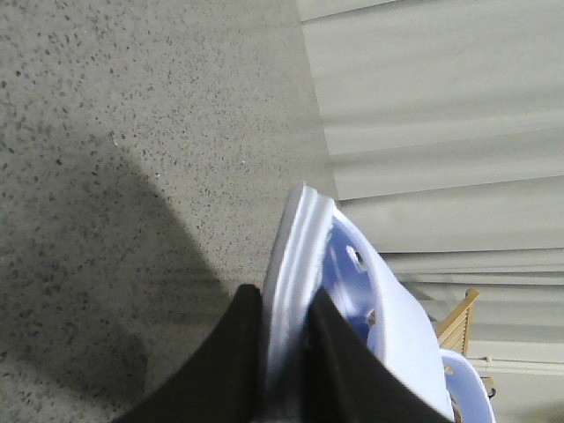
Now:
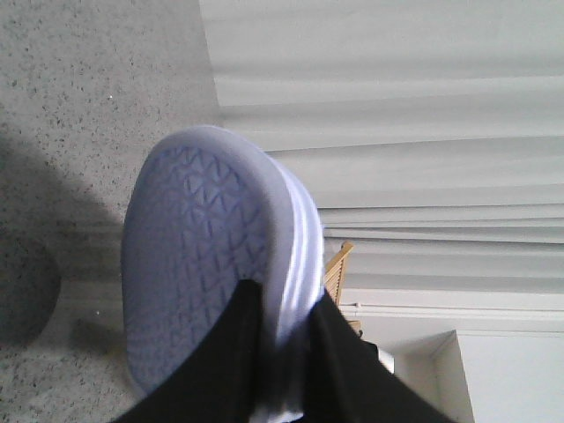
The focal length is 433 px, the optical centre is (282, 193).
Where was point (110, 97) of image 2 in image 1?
[243, 162]
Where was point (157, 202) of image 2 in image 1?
hidden
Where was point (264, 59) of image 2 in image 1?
[372, 107]
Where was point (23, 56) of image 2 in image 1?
[181, 138]
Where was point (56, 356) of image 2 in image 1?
hidden
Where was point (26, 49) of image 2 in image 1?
[183, 132]
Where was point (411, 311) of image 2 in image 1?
[554, 367]
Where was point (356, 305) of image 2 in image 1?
[486, 359]
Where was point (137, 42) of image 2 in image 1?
[262, 110]
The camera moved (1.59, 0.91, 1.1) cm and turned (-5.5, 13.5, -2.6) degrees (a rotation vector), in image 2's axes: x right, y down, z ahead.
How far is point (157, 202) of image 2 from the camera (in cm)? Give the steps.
Same point in image 1: hidden, so can't triangulate
Estimated depth ≈ 17.6 cm
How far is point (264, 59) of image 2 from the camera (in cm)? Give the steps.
Same point in image 1: (372, 107)
Lens distortion: small
Without the rotation = (372, 107) rotated by (5.5, -13.5, 2.6) degrees = (274, 67)
Shift in x = 274 − 264 = 10 px
Pixels from centre = 274 − 282 = -8 px
Depth = (focal length × move right − pixels from centre × move ahead) ÷ shift = (433 × 1.59 − (-8) × 1.1) ÷ 10 = (688.47 − (-8.8)) ÷ 10 = 697.27 ÷ 10 = 69.7 cm
